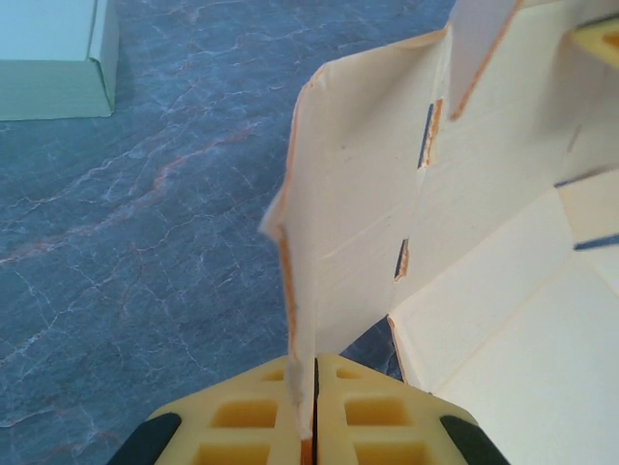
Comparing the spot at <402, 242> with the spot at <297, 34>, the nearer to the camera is the spot at <402, 242>.
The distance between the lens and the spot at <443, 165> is 12 cm.
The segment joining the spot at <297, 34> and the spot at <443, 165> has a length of 29 cm.
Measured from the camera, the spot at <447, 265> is 17 cm away.
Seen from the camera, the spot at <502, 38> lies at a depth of 11 cm.
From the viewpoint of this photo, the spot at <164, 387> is 17 cm away.
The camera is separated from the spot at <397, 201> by 11 cm.
